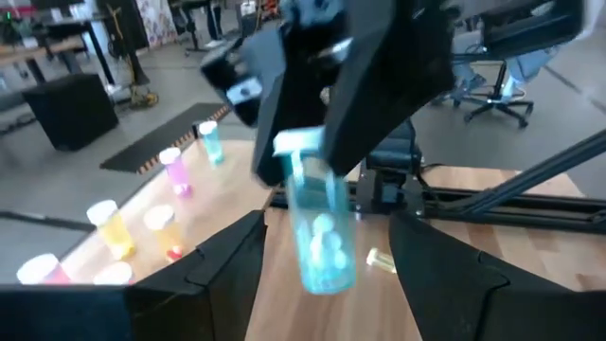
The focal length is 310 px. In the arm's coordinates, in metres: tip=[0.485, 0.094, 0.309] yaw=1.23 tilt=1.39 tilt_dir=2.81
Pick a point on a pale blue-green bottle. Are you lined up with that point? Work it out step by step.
Pale blue-green bottle: pixel (317, 232)
Going straight down, the gripper lands at: (333, 226)
Error right in the picture ≈ -0.007 m
Error up in the picture ≈ -0.002 m
Picture right, in the arm's axes = (cos(yaw), sin(yaw)) = (cos(1.23), sin(1.23)) = (0.334, 0.942)
Picture up, in the arm's axes = (-sin(yaw), cos(yaw)) = (-0.942, 0.334)
Move = error right · picture right + error up · picture up = -0.007 · (0.334, 0.942) + (-0.002) · (-0.942, 0.334) = (0.000, -0.007) m
Target = tip + move = (0.485, 0.094) + (0.000, -0.007) = (0.485, 0.087) m
Distance to move = √(0.000² + (-0.007)²) = 0.007 m
Lined up (within 0.02 m)? 0.007 < 0.02, so yes
